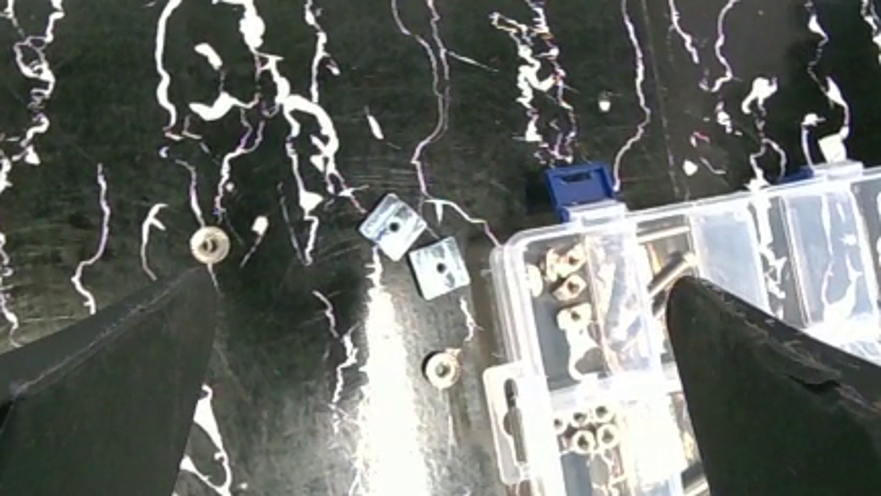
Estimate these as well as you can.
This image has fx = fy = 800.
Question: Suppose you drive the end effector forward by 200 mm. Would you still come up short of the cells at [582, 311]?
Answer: no

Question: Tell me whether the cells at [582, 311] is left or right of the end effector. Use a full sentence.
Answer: To bring the tool in line with the cells at [582, 311], nudge it right.

